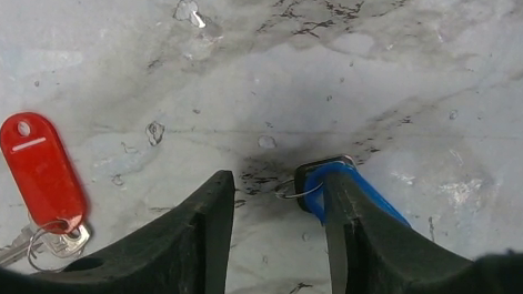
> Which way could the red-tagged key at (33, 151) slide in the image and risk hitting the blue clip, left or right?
right
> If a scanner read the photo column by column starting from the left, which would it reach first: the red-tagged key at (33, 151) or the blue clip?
the red-tagged key
